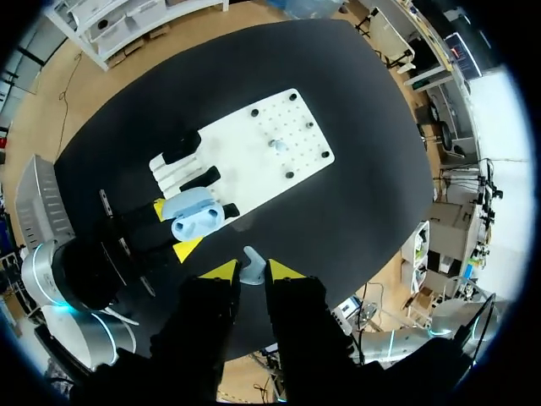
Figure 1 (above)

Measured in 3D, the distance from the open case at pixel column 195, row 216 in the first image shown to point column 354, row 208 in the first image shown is 31.2 centimetres.
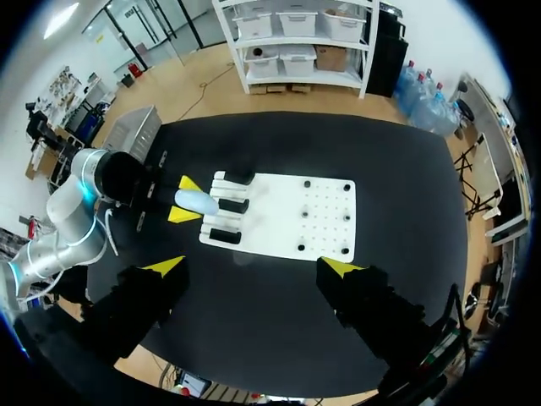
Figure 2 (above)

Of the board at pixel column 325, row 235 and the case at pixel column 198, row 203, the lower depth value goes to the case.
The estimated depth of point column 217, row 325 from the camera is 27.8 centimetres.
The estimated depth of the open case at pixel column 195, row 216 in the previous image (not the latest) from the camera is 14.6 centimetres.
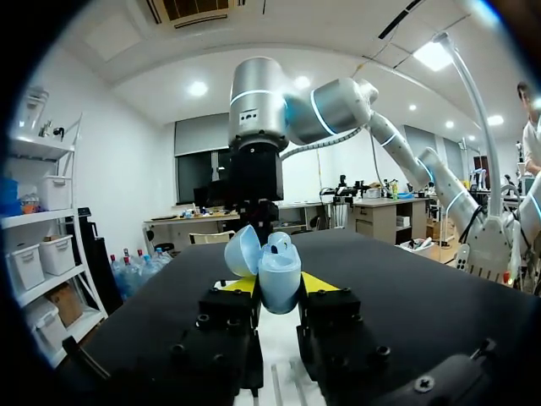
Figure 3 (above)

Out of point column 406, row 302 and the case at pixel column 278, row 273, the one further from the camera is point column 406, row 302.
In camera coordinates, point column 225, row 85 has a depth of 197.1 centimetres.
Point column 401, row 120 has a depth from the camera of 292.6 centimetres.
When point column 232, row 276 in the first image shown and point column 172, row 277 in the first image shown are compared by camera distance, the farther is point column 172, row 277 in the first image shown.
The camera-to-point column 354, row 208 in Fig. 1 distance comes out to 33.4 centimetres.
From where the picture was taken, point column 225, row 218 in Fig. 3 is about 222.1 centimetres away.
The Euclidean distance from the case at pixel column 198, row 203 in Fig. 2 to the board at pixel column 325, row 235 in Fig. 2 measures 22.3 centimetres.
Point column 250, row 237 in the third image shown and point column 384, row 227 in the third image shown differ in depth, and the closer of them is point column 250, row 237 in the third image shown.
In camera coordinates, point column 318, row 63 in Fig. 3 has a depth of 160.9 centimetres.
